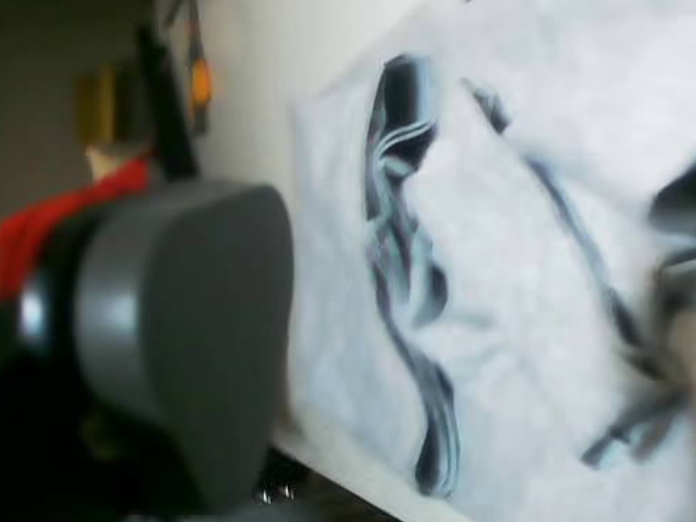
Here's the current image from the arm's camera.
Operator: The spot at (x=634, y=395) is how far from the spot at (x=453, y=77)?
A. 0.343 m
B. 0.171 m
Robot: B.
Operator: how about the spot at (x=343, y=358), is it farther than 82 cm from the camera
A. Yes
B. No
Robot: B.
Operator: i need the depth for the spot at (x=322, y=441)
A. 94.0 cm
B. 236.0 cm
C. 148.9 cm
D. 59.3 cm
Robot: D.
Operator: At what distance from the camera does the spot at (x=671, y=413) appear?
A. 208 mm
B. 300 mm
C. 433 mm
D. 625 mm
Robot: A.
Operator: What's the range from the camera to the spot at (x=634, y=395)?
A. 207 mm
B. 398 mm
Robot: A.
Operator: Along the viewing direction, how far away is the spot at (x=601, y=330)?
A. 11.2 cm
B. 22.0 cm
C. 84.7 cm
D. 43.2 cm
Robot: B.
